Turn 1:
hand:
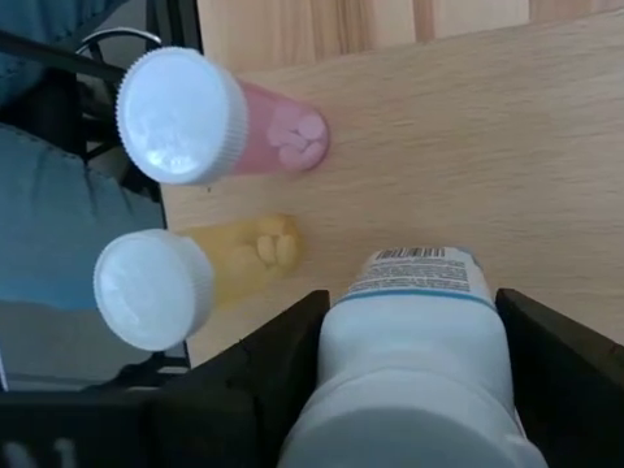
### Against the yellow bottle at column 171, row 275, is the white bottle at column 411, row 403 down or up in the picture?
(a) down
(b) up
a

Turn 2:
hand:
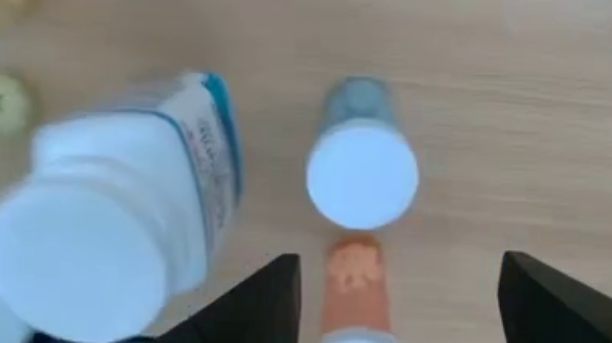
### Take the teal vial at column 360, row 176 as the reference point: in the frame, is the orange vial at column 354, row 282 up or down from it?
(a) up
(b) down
b

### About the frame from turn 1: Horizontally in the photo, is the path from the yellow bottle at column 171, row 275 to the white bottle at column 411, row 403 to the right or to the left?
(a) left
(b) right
b

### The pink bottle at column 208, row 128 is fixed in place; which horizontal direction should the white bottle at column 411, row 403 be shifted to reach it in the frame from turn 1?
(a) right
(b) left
b

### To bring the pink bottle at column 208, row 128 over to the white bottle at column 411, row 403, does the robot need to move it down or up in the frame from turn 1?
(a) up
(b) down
b

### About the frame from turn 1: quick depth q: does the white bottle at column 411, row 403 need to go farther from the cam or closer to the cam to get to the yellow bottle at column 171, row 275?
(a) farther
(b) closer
a

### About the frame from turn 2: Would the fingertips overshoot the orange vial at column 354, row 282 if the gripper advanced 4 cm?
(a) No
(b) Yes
a

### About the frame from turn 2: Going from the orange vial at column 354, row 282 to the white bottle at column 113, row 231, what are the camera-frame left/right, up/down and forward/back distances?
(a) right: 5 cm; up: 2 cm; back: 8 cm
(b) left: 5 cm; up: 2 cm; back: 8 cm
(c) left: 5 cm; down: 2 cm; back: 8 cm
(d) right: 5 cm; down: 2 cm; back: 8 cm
b

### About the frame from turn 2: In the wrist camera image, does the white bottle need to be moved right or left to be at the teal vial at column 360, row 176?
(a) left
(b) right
b

